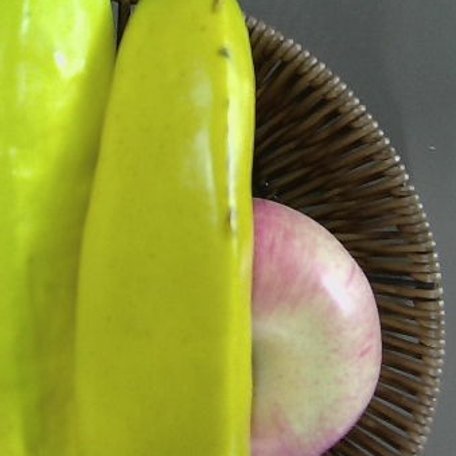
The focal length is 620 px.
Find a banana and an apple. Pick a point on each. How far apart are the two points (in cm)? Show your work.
Banana: at (164, 279), depth ≈ 13.2 cm
Apple: at (318, 332), depth ≈ 16.6 cm
Offset across the image ≈ 4.6 cm
Depth offset = 16.6 − 13.2 = 3.4 cm
Total distance = √(offset across the image² + depth offset²) = √(4.6² + 3.4²) = 5.7 cm
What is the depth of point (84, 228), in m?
0.146
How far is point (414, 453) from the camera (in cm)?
21.0
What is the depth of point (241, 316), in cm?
13.4
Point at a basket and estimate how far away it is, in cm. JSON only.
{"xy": [326, 160], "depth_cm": 21.5}
